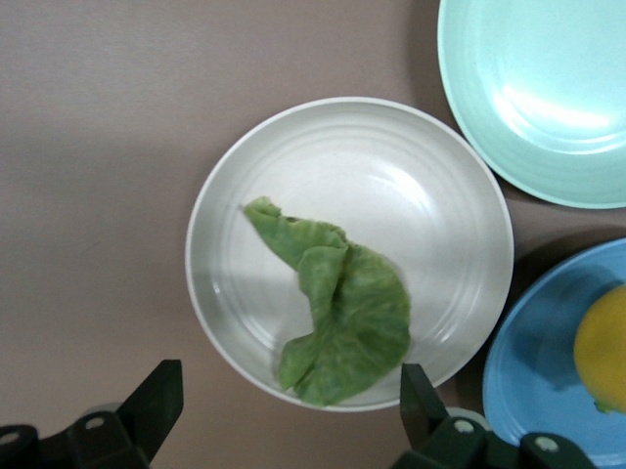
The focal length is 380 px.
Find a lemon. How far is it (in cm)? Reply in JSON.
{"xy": [601, 334], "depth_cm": 22.7}
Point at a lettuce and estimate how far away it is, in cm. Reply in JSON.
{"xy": [357, 342], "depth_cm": 25.8}
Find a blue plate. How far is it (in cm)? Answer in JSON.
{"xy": [533, 390], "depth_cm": 26.5}
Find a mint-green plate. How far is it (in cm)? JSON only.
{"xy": [533, 68], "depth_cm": 22.0}
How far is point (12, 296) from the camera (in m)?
0.268
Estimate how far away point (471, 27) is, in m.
0.211
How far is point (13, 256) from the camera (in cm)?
26.2
